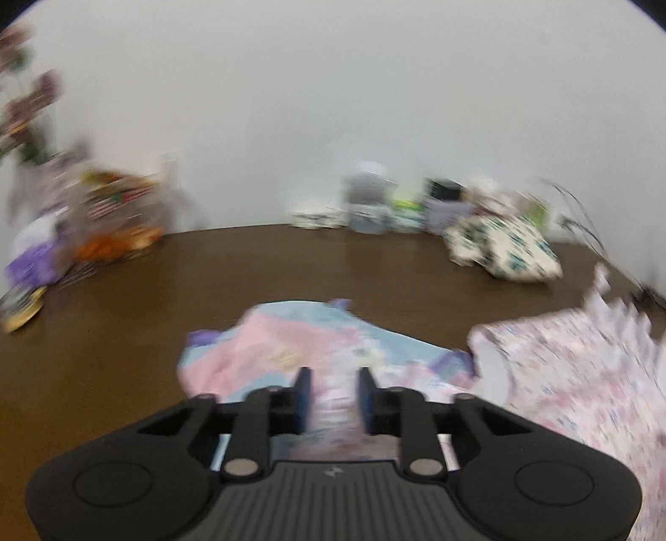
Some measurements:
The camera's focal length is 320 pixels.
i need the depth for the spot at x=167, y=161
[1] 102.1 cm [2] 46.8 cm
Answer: 2
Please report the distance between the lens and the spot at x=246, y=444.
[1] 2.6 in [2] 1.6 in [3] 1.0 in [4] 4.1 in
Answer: 1
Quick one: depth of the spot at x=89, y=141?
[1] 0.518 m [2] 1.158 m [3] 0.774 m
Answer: 1
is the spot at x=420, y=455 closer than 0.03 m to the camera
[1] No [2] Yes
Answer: 1
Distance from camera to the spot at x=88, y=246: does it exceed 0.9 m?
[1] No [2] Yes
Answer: 1
